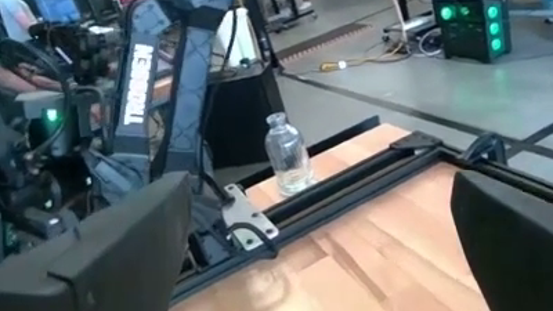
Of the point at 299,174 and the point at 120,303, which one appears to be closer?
the point at 120,303

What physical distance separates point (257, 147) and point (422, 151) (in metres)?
2.028

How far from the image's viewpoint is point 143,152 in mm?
509

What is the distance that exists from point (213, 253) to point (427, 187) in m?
0.310

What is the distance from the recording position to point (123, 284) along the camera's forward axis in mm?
69

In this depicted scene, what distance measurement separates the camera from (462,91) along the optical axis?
116.54 inches

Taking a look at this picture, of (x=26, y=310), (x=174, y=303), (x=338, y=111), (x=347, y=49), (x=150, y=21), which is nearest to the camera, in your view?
(x=26, y=310)

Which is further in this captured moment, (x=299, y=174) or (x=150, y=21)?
(x=299, y=174)

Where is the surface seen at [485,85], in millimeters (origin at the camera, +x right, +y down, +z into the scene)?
(1394, -471, 2945)

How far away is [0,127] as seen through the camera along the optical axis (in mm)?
423

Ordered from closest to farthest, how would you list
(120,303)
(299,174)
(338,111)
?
1. (120,303)
2. (299,174)
3. (338,111)

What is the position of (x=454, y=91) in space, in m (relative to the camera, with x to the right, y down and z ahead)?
(1.203, -0.433, 3.004)

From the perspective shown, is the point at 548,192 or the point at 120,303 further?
the point at 548,192

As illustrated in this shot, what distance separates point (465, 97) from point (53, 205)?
2.847m

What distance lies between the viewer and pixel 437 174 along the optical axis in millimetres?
661

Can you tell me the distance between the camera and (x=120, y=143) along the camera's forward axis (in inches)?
19.51

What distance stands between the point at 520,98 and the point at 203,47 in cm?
261.3

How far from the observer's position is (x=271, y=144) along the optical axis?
715 mm

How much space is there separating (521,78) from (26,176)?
3.095 meters

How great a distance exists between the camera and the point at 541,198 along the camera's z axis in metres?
0.541

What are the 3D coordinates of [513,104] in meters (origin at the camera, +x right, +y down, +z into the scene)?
(1.387, -0.301, 2.595)

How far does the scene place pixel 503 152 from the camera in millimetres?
661
